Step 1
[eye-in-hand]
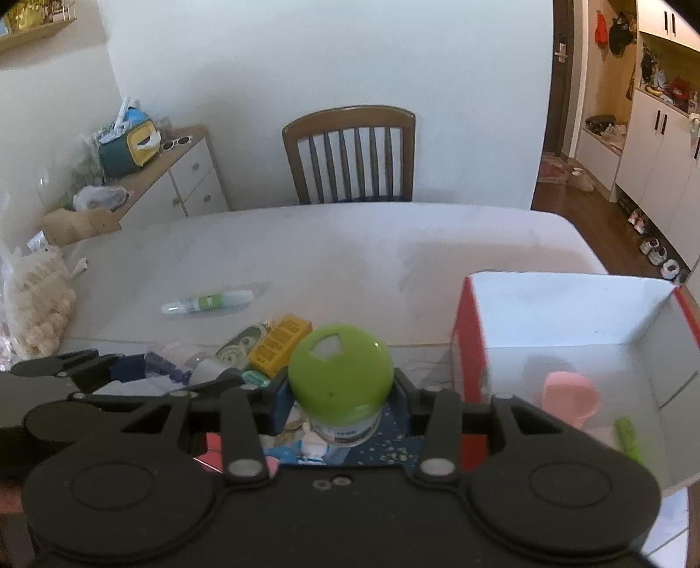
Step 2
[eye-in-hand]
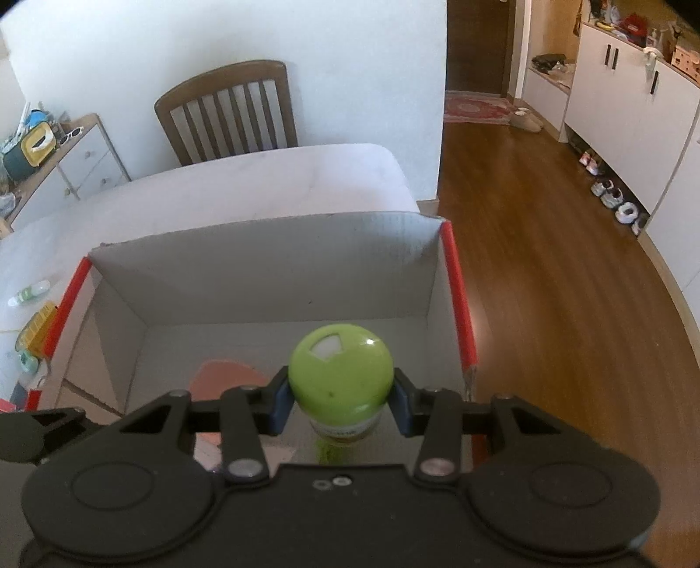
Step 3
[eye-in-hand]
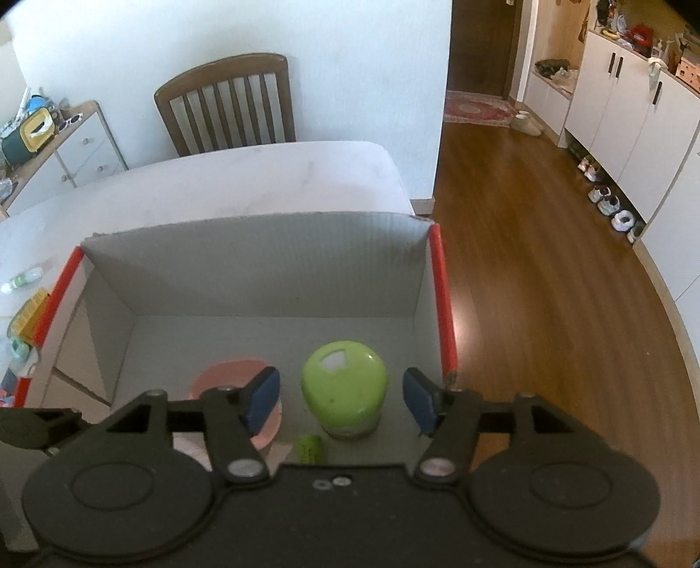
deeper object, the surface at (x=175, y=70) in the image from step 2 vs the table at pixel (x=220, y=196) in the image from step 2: surface at (x=175, y=70) in the image from step 2
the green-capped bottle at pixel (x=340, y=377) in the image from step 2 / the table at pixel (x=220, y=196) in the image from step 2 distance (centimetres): 37
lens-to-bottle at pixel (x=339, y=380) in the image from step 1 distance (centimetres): 12
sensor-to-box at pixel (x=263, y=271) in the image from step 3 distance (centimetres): 23
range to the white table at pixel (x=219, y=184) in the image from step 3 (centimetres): 40
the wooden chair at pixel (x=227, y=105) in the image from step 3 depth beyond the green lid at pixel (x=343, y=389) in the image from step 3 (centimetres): 79
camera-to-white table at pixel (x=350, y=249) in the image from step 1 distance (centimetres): 48
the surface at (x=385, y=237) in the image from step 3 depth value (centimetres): 20
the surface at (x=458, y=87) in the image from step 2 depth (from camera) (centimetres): 218
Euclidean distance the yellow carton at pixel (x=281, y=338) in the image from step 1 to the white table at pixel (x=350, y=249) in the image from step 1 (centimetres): 19
